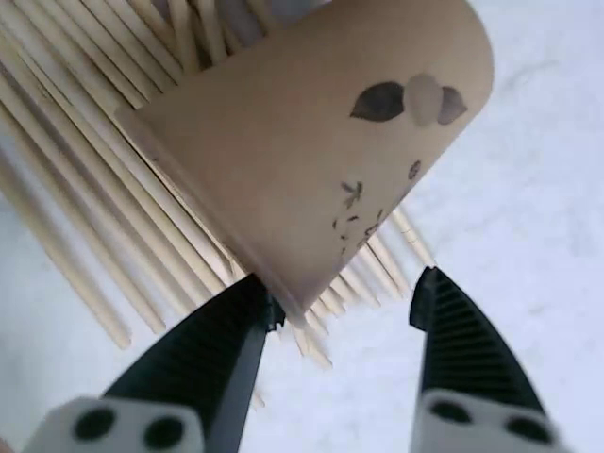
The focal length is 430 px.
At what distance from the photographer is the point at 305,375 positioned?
0.198 metres

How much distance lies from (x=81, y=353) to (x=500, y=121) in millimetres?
198

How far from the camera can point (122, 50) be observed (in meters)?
0.148

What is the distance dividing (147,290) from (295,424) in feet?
0.316

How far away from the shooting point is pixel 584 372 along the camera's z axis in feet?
0.765

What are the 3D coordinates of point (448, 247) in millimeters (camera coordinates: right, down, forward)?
(69, 12, 194)

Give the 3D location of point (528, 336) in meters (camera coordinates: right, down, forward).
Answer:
(0.118, 0.058, 0.218)

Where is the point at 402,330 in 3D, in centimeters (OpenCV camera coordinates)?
(5.0, 5.1, 20.2)

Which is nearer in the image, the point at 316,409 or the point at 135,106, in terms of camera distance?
the point at 135,106

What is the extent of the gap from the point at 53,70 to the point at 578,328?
26.4cm

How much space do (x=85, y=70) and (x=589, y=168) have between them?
8.45 inches

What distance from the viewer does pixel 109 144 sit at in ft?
0.509

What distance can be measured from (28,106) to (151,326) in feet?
0.307

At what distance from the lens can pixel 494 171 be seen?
7.40 inches

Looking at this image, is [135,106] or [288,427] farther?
[288,427]

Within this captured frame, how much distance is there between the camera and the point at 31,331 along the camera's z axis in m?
0.168

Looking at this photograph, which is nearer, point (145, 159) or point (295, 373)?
point (145, 159)

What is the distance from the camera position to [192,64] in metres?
0.151

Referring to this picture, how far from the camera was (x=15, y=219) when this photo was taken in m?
0.156

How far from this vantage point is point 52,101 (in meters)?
0.148
